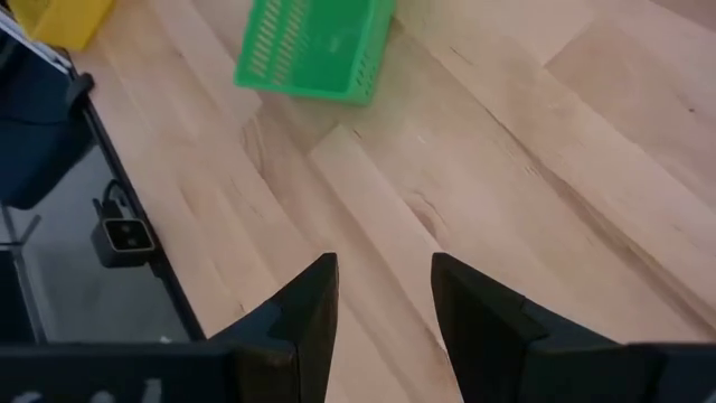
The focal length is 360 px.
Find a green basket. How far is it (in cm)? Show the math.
Location: (314, 39)
Edge pixels: (245, 34), (382, 52)
Span in pixels = √((382 - 245)² + (52 - 34)²) = 138 px
True span ≈ 12.3 cm
Depth = focal length × true span / span in pixels = 360 × 12.3 / 138 = 32.1 cm
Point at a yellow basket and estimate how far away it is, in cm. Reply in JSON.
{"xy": [60, 22], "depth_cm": 45.7}
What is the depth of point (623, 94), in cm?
23.3
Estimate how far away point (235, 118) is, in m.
0.372
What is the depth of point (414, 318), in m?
0.275
